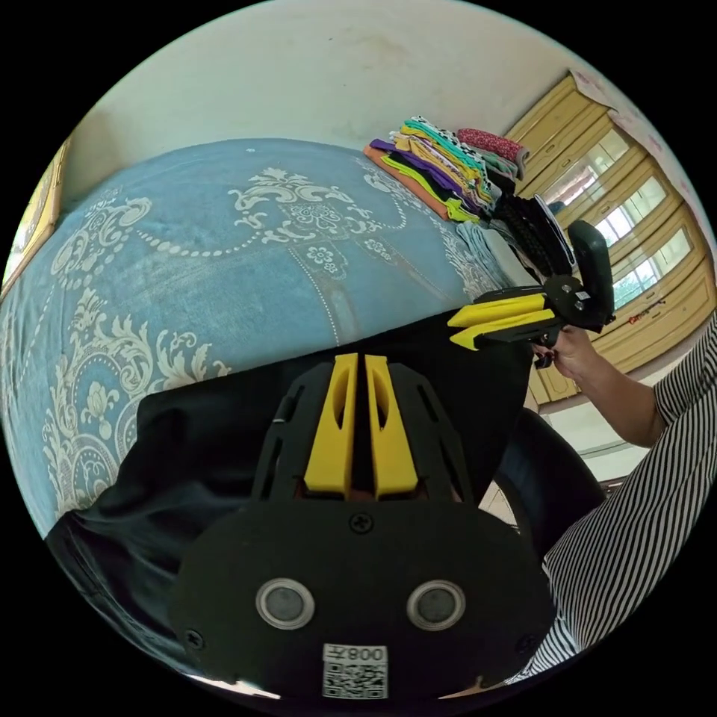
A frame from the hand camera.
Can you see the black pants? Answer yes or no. yes
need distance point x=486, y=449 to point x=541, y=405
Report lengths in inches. 108 inches
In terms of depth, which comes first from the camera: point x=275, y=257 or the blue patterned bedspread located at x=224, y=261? the blue patterned bedspread located at x=224, y=261
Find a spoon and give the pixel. I can't find the spoon in this picture.
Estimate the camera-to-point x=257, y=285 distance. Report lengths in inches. 12 inches
